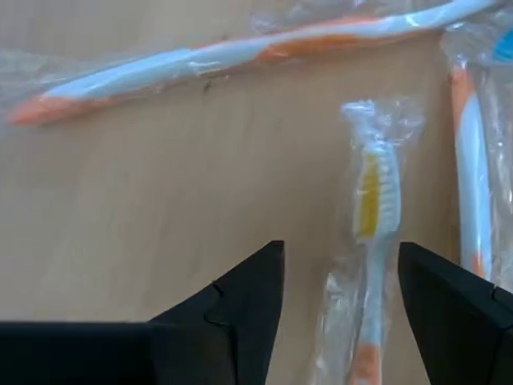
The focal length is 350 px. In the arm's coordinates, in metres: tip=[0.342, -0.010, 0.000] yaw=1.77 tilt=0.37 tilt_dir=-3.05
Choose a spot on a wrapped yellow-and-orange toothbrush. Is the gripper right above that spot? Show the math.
Wrapped yellow-and-orange toothbrush: at (368, 214)
Where the gripper would land: (338, 253)
Gap right in the image: about 0.010 m
Gap up in the image: about 0.013 m
Image right, in the arm's axes = (cos(yaw), sin(yaw)) = (cos(1.77), sin(1.77)) = (-0.198, 0.980)
Image up, in the arm's axes = (-sin(yaw), cos(yaw)) = (-0.980, -0.198)
Move = gap right * image right + gap up * image up = 0.010 * (-0.198, 0.980) + 0.013 * (-0.980, -0.198) = (-0.015, 0.007) m
New position = tip + move = (0.342, -0.010) + (-0.015, 0.007) = (0.327, -0.003) m
Distance to move = sqrt((-0.015)^2 + 0.007^2) = 0.017 m
Lined up (within 0.02 m)? 0.017 < 0.02, so yes
